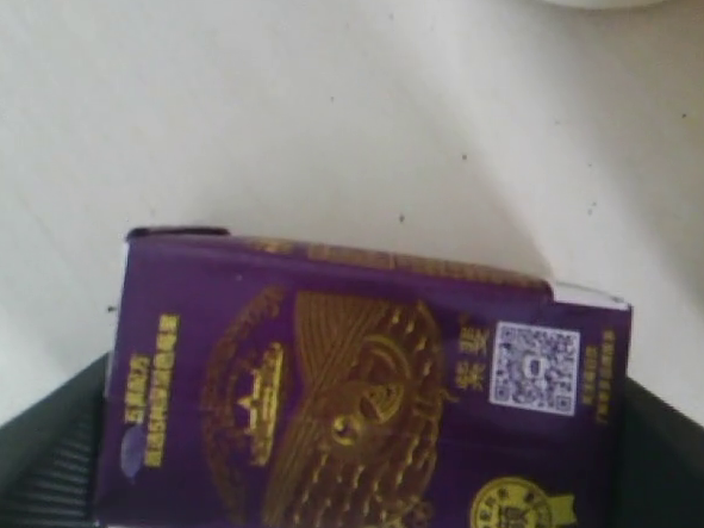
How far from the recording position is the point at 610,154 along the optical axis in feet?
0.418

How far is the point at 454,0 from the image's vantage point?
125mm

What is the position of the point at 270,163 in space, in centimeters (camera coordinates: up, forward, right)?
(2.2, 12.6, -1.8)

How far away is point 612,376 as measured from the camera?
9.7 cm

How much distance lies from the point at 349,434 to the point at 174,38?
89mm

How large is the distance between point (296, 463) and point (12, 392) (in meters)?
0.069

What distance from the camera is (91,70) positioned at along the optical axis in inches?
4.88

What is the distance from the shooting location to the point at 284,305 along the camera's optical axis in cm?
9.8

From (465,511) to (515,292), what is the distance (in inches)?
1.64

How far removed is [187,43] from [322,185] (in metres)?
0.042

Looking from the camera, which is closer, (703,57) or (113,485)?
(113,485)

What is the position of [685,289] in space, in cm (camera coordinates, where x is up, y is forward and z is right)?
(-0.5, 12.9, 7.3)

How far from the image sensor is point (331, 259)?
0.099 metres

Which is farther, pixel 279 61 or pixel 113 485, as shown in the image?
pixel 279 61

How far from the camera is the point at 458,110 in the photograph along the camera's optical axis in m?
0.126

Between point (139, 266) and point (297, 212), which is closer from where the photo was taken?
point (139, 266)

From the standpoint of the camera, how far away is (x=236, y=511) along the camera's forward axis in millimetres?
67

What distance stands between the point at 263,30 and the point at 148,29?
0.024 m

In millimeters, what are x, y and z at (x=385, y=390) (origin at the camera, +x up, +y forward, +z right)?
(-21, 99, 6)

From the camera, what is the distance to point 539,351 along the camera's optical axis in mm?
98
